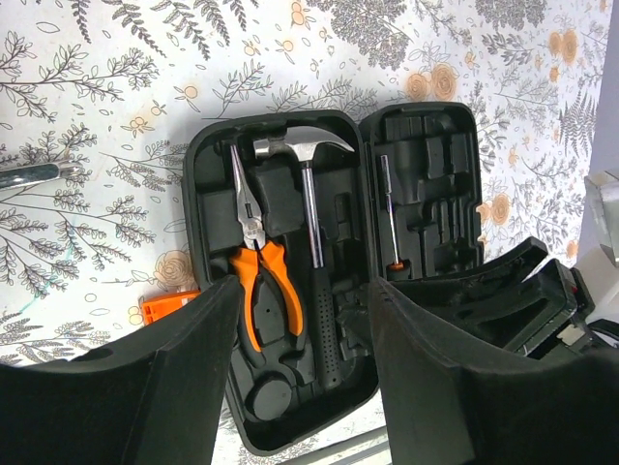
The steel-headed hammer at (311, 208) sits twenty-eight centimetres from the camera.
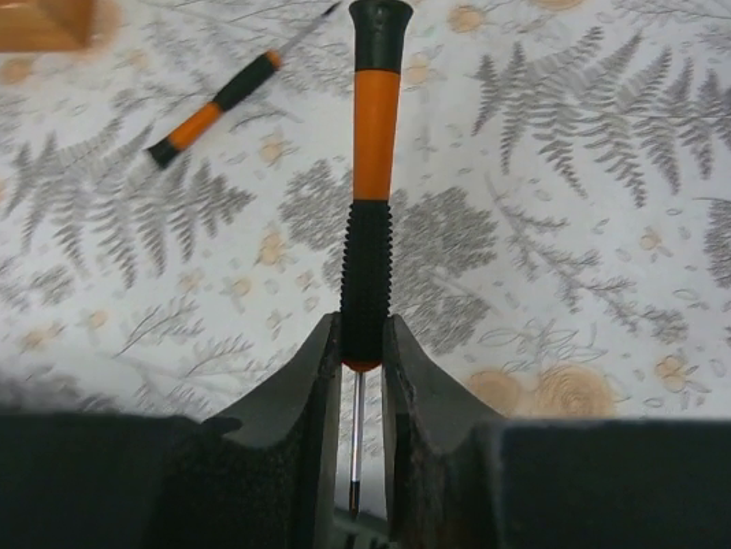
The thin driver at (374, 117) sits thirteen centimetres from the camera.
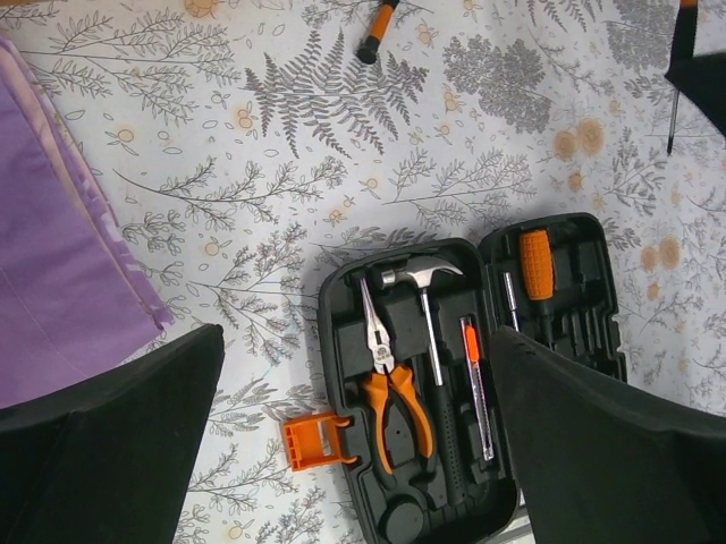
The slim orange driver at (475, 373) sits thirty-seven centimetres from the camera.
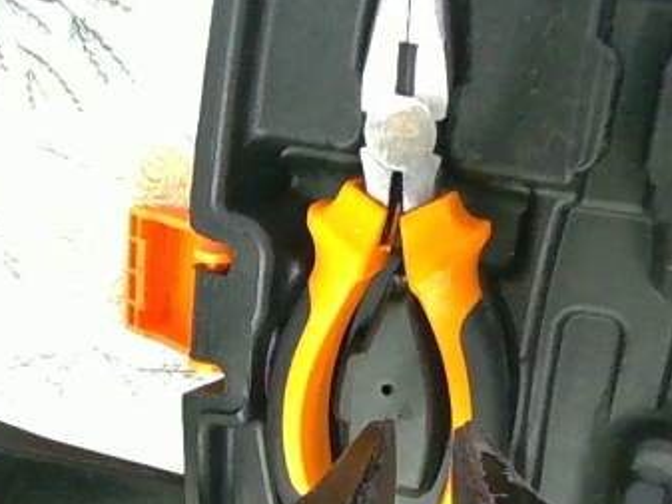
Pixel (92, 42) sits twenty-three centimetres from the camera.
